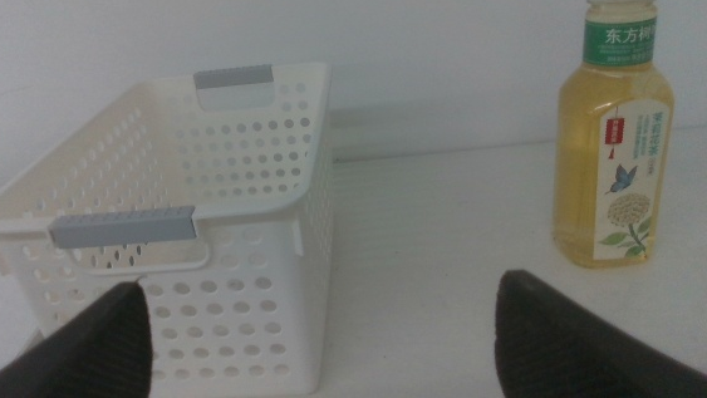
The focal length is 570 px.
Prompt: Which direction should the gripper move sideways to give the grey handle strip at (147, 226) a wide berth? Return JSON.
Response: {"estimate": "right"}

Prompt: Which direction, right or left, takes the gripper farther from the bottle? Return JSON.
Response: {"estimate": "left"}

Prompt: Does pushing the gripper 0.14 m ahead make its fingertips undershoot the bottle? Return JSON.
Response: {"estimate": true}

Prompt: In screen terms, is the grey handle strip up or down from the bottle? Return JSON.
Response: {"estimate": "down"}

